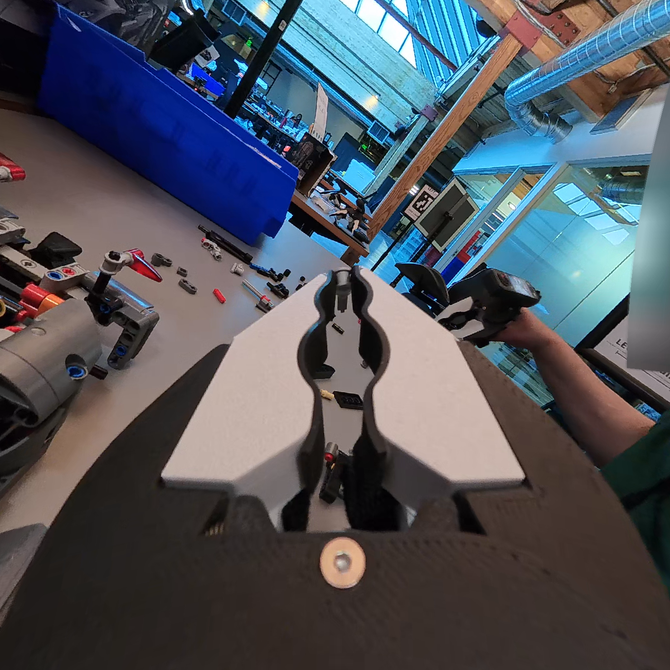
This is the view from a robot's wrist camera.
Camera-to-blue bin located at (168,143) range? Use m.
I'd say 0.403 m.

Quick one: depth of the partly built lego model located at (8,350)? Use m.
Its depth is about 0.111 m.

how far away is the grey table located at (107,199) from the camera in this shot
Use m.
Looks like 0.326 m.

